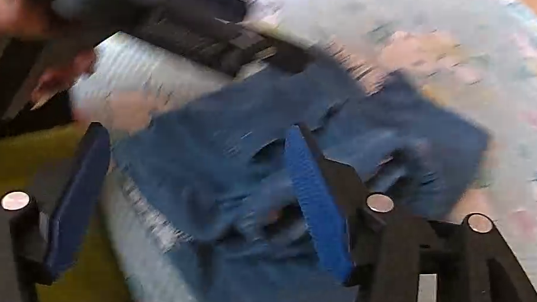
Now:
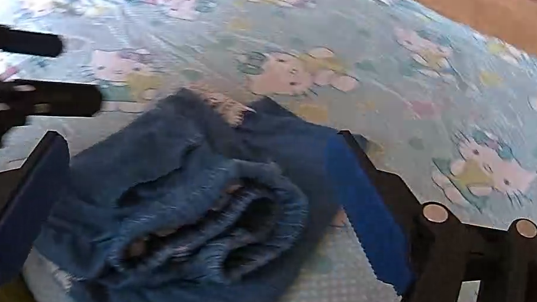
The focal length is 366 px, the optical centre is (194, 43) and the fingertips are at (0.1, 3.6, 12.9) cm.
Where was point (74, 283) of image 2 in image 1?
[182, 242]
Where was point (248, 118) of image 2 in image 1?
[387, 89]
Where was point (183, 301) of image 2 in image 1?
[303, 279]
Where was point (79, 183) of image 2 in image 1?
[204, 131]
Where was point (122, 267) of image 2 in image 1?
[259, 234]
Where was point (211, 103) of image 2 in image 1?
[346, 67]
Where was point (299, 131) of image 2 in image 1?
[432, 113]
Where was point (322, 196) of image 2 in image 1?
[455, 182]
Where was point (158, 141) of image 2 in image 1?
[293, 97]
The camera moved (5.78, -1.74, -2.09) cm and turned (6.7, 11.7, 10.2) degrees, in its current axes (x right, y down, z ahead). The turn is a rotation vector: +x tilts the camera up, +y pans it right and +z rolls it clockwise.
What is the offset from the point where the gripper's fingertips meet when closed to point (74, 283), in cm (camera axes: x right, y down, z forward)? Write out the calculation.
In image 1: (182, 242)
Lens distortion: too large to triangulate
Depth ≈ 20.5 cm
Right of the camera ≈ -8.3 cm
Down from the camera ≈ 16.7 cm
From the fingertips = (right, down, depth) - fingertips = (-8.3, 16.7, 20.5) - (0.1, 3.6, 12.9) = (-8.4, 13.1, 7.6) cm
Between the fingers? no
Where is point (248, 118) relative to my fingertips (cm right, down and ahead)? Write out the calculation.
In image 1: (387, 89)
Lens distortion: too large to triangulate
Depth ≈ 30.7 cm
Right of the camera ≈ 4.7 cm
Down from the camera ≈ 6.4 cm
From the fingertips = (right, down, depth) - fingertips = (4.7, 6.4, 30.7) - (0.1, 3.6, 12.9) = (4.6, 2.8, 17.8) cm
Between the fingers? no
